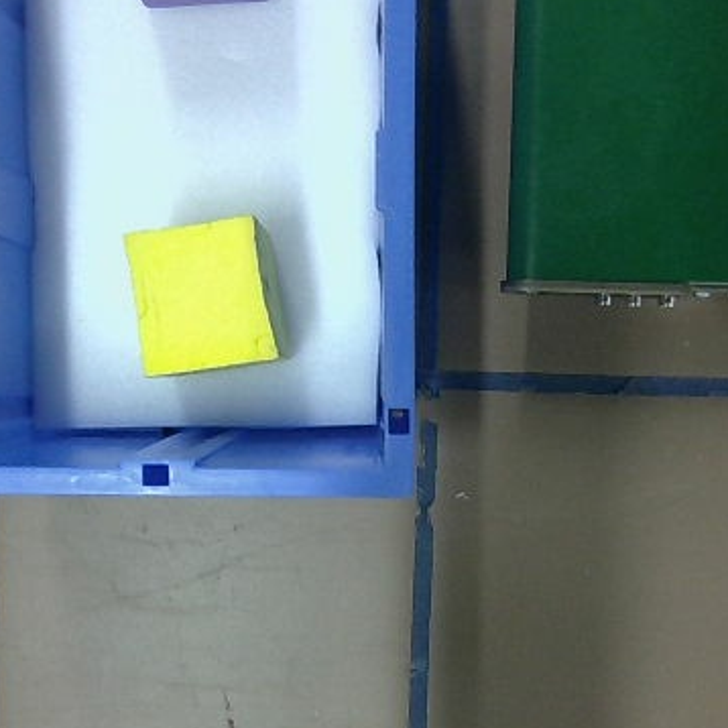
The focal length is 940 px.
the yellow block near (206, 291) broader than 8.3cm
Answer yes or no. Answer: No
